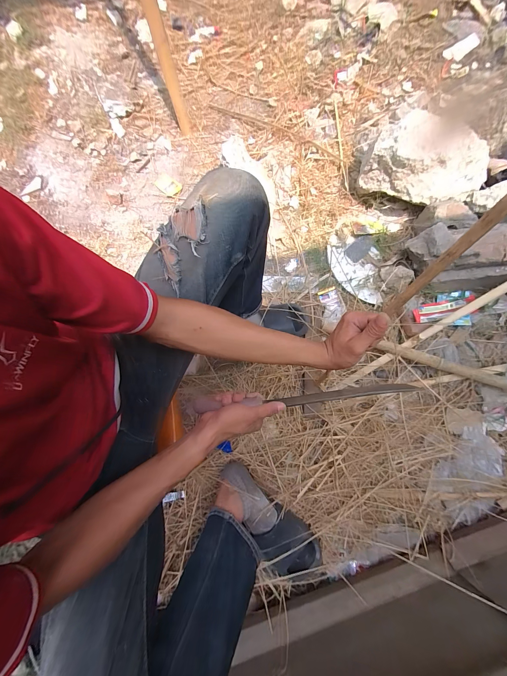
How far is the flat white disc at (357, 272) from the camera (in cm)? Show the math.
Opposite edges: (327, 245), (379, 305)
Real size ≈ 27.3 cm
Apparent size = √((379 − 327)² + (305 − 245)²) = 79 px
Focal length ≈ 250 px
Distance = focal length × real size ÷ apparent size = 250 × 27.3 ÷ 79 = 86.4 cm
